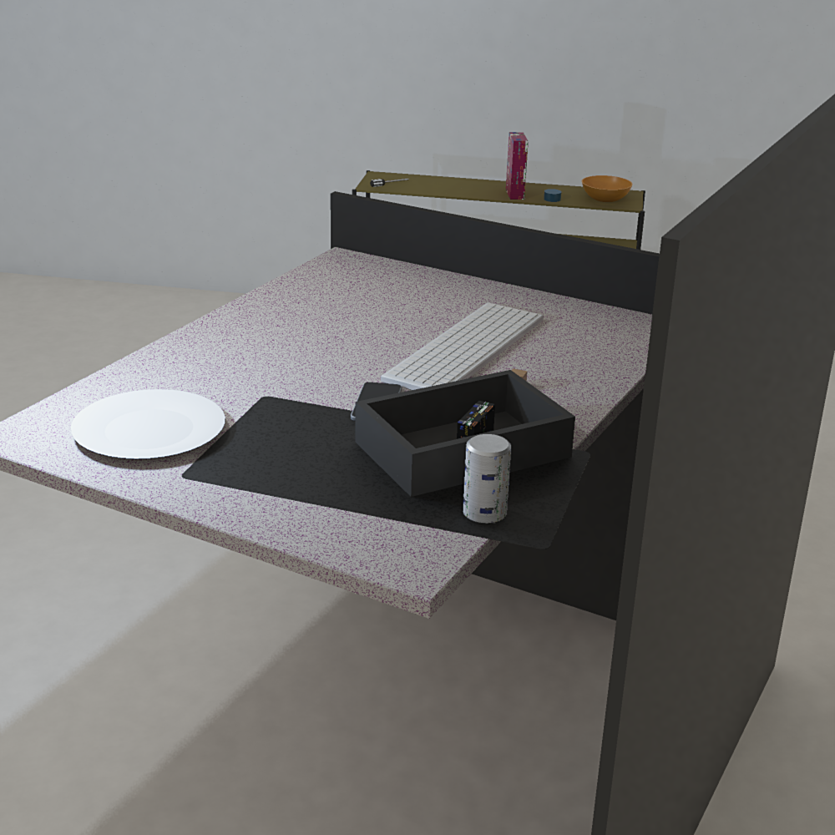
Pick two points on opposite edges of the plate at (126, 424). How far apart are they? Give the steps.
True size ~ 25.2 cm
Opposite edges: (71, 428), (224, 419)
Apparent size = sqrt((224 - 71)**2 + (428 - 419)**2) = 153 px
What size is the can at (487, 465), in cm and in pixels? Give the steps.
True size ~ 13.4 cm
Opposite edges: (484, 524), (489, 434)
Apparent size = sqrt((489 - 484)**2 + (524 - 434)**2) = 90 px
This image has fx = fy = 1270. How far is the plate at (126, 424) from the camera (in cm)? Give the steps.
Distance from the camera = focal length * true size / apparent size = 1270 * 25.2 / 153 = 209.2 cm
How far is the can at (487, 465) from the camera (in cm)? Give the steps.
Distance from the camera = focal length * true size / apparent size = 1270 * 13.4 / 90 = 189.1 cm
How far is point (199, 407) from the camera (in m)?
2.192
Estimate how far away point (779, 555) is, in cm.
252.4
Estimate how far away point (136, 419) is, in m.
2.161
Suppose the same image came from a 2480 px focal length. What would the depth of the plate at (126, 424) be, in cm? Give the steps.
Distance from the camera = focal length * true size / apparent size = 2480 * 25.2 / 153 = 408.5 cm
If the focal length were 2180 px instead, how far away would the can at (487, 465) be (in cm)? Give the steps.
Distance from the camera = focal length * true size / apparent size = 2180 * 13.4 / 90 = 324.6 cm
